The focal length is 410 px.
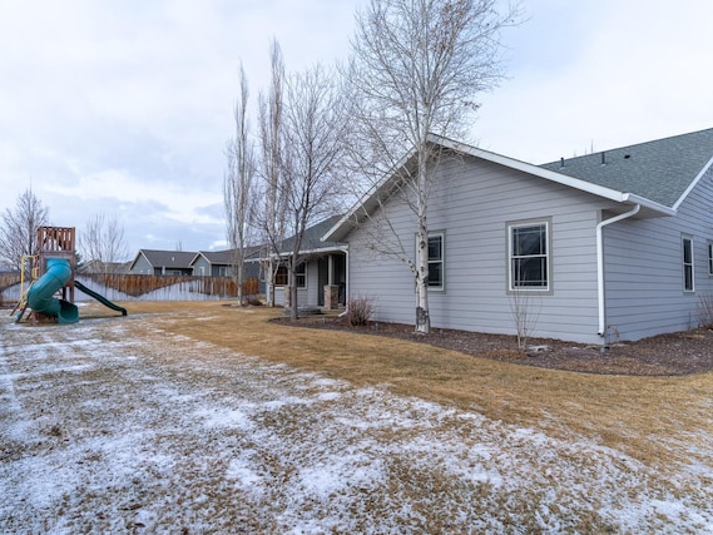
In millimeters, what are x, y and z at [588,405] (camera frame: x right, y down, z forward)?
(2163, 1286, 3776)

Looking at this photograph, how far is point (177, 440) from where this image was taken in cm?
291

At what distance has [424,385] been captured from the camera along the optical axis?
449 cm

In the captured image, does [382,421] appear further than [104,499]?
Yes

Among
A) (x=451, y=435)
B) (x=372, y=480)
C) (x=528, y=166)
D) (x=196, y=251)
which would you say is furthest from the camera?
(x=196, y=251)

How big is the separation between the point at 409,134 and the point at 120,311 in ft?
36.4

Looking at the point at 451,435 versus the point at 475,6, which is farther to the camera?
the point at 475,6

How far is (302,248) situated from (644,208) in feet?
36.2

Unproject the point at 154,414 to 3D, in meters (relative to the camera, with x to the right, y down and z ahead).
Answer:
(-1.74, 1.27, 3.50)

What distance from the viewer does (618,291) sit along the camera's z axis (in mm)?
7200

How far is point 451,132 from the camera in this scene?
825 cm

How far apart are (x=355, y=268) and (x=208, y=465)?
899 cm

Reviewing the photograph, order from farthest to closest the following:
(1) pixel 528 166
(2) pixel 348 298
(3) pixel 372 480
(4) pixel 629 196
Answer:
(2) pixel 348 298
(1) pixel 528 166
(4) pixel 629 196
(3) pixel 372 480

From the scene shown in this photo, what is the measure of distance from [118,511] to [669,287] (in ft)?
34.7

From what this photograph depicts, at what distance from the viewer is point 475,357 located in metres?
6.07

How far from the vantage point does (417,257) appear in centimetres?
882

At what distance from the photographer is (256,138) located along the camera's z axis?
1741cm

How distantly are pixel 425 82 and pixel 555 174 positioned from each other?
309 cm

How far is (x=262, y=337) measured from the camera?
8144mm

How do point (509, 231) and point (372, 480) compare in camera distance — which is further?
point (509, 231)

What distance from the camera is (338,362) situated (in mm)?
5711

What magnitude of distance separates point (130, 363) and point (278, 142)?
9229mm

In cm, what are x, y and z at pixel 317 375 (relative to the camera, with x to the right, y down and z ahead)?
(-48, 132, 496)
